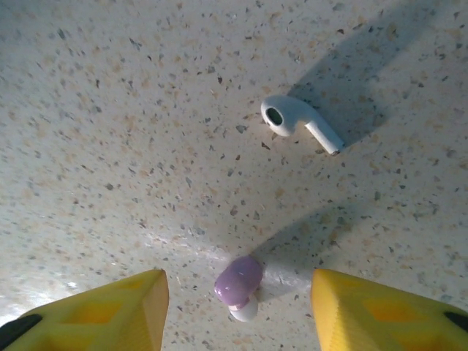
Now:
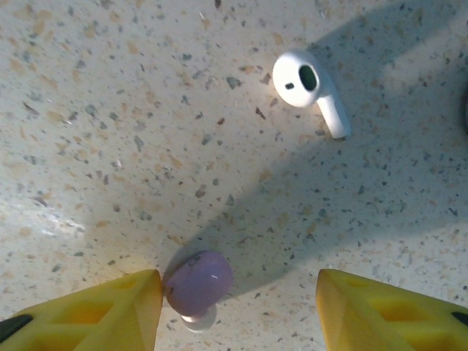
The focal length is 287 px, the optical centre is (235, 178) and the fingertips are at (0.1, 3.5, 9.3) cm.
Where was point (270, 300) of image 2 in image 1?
[309, 302]
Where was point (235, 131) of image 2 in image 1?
[249, 163]
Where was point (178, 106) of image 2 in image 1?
[208, 153]
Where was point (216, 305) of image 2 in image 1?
[263, 303]
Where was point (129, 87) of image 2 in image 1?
[177, 147]
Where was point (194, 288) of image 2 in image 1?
[233, 284]
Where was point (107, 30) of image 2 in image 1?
[162, 117]
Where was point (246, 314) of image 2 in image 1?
[290, 314]
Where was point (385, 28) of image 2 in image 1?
[358, 52]
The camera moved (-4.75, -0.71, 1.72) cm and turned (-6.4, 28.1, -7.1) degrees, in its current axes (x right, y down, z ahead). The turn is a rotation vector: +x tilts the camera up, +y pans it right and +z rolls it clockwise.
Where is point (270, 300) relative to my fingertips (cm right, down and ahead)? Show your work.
Same point in image 1: (309, 302)
Lens distortion: small
Without the rotation = (309, 302) rotated by (6.4, -28.1, 7.1) degrees = (152, 265)
Parallax in x = 152 - 270 = -118 px
Pixels from centre = 152 - 235 = -83 px
Depth = (focal length * move right - pixels from centre * move ahead) / parallax = (287 * (-4.75) - (-83) * 1.72) / (-118) = (-1363.25 - (-142.76)) / (-118) = -1220.49 / (-118) = 10.3 cm
Right of the camera = (x - centre x) * depth / focal length = (270 - 235) * 10.3 / 287 = 1.3 cm
Down from the camera = (y - centre y) * depth / focal length = (300 - 178) * 10.3 / 287 = 4.4 cm
From the fingertips = (right, down, depth) - fingertips = (1.3, 4.4, 10.3) - (0.1, 3.5, 9.3) = (1.2, 0.9, 1.0) cm
Between the fingers? maybe
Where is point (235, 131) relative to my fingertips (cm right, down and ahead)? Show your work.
Same point in image 1: (249, 163)
Lens distortion: small
Without the rotation = (249, 163) rotated by (6.4, -28.1, 7.1) degrees = (103, 119)
Parallax in x = 103 - 235 = -132 px
Pixels from centre = 103 - 235 = -132 px
Depth = (focal length * move right - pixels from centre * move ahead) / parallax = (287 * (-4.75) - (-132) * 1.72) / (-132) = (-1363.25 - (-227.04)) / (-132) = -1136.21 / (-132) = 8.6 cm
Right of the camera = (x - centre x) * depth / focal length = (235 - 235) * 8.6 / 287 = 0.0 cm
Down from the camera = (y - centre y) * depth / focal length = (131 - 178) * 8.6 / 287 = -1.4 cm
From the fingertips = (right, down, depth) - fingertips = (0.0, -1.4, 8.6) - (0.1, 3.5, 9.3) = (-0.1, -4.9, -0.7) cm
Between the fingers? no
